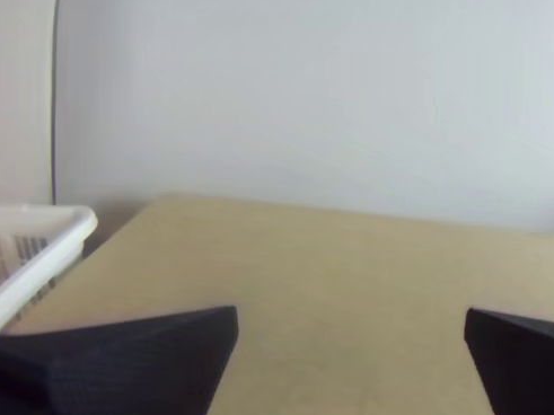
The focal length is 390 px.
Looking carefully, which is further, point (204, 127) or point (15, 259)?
point (204, 127)

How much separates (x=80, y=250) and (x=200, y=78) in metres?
0.365

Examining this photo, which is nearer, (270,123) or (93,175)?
(270,123)

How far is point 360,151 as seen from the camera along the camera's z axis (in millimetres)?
639

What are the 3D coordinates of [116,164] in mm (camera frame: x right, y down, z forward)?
(-321, -86, 727)

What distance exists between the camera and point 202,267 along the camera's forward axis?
1.289 ft

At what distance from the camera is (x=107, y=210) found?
770 millimetres

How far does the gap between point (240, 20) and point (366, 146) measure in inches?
11.77

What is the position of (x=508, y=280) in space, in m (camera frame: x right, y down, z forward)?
(0.259, 0.083, 0.379)

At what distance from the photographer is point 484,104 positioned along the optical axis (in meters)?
0.570

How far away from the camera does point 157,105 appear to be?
668mm

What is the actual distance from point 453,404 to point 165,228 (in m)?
0.377

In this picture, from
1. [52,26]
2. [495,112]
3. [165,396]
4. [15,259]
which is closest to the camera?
[165,396]

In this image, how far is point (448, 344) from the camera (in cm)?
28.5

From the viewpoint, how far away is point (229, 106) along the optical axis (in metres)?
0.648

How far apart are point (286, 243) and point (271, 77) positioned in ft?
0.999

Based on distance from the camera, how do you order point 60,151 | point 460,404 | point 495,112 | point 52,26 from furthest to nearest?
1. point 60,151
2. point 52,26
3. point 495,112
4. point 460,404

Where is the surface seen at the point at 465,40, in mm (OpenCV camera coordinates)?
(293, -278, 536)

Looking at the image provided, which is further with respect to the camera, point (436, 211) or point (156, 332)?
point (436, 211)

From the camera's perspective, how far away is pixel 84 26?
0.634 m

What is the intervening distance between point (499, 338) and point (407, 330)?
24.6 centimetres

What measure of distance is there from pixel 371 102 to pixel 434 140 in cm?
12.6

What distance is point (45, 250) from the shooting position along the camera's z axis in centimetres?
35.2
